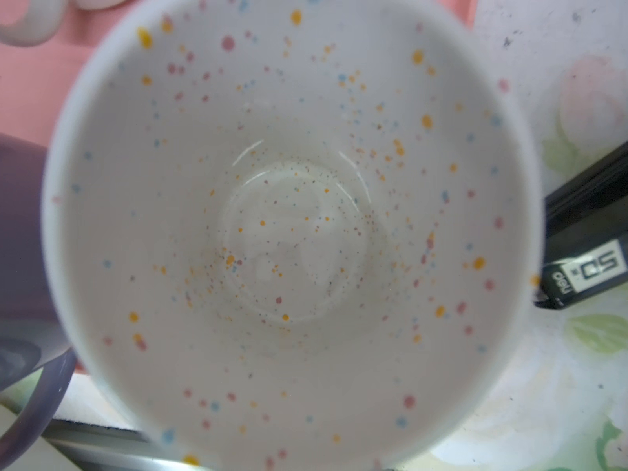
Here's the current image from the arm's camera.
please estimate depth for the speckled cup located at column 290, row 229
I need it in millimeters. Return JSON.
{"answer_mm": 133}
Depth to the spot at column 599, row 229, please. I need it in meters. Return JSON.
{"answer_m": 0.117}
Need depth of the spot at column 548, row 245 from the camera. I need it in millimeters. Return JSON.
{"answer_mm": 129}
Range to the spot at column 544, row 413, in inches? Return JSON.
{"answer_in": 6.3}
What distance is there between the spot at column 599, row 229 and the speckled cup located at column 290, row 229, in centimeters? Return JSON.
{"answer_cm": 13.0}
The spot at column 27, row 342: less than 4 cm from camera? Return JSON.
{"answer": false}
